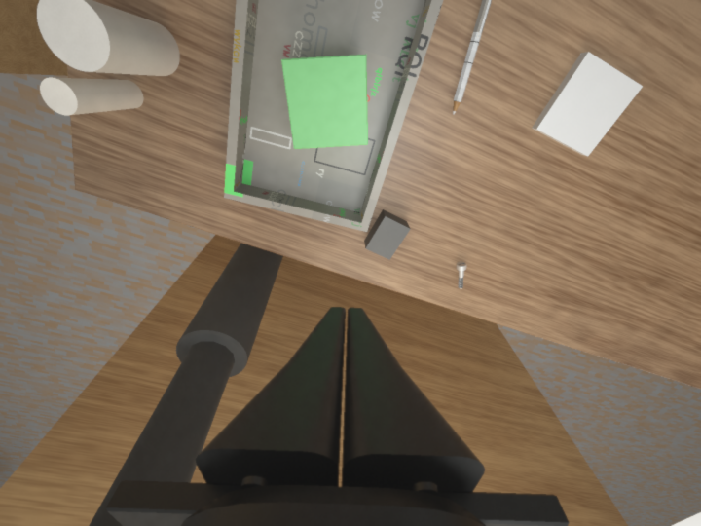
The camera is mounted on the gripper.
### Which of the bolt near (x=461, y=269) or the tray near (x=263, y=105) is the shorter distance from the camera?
tray

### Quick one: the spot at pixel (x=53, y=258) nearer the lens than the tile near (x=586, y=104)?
No.

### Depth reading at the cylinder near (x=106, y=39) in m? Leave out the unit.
0.165

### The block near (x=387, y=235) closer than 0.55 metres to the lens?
Yes.

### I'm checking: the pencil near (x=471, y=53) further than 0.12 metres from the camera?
Yes.

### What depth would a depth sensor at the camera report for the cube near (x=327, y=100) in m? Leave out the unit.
0.206

